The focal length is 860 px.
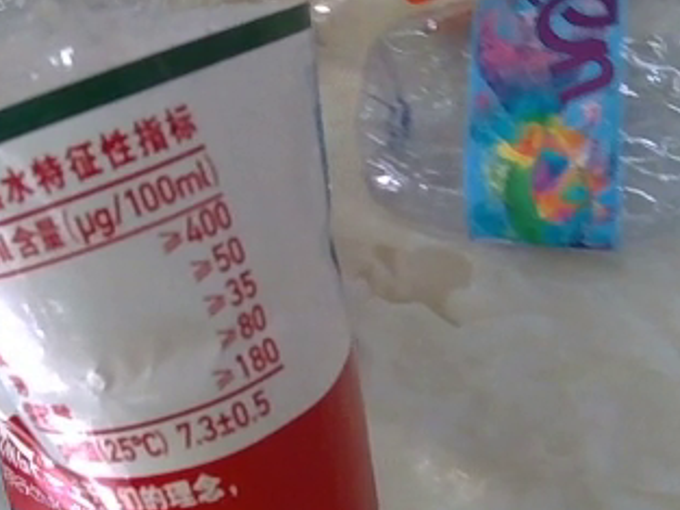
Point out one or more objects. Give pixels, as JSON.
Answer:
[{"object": "crumpled clear plastic bottle", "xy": [131, 274]}]

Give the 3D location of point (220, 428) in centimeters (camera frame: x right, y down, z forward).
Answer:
(-0.9, 1.3, 6.1)

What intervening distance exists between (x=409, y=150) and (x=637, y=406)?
0.11 metres

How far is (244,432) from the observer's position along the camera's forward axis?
0.201 ft

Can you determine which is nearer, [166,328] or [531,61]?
[166,328]

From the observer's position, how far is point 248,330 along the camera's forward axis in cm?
6.1

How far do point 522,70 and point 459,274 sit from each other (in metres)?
0.08

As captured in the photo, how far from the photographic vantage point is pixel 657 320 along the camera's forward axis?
0.958ft

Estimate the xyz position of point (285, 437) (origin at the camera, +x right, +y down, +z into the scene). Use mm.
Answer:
(-4, 14, 63)

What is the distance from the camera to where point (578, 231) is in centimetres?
27.5

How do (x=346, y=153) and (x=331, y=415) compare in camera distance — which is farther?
(x=346, y=153)

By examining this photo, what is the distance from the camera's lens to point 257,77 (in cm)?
6.0

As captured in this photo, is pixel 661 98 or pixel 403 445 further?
pixel 403 445

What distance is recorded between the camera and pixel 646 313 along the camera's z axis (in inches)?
11.56

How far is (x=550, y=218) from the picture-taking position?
10.86 inches

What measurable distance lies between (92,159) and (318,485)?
1.17 inches

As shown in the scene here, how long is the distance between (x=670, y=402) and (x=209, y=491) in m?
0.25

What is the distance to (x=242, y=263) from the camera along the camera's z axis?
0.197 feet
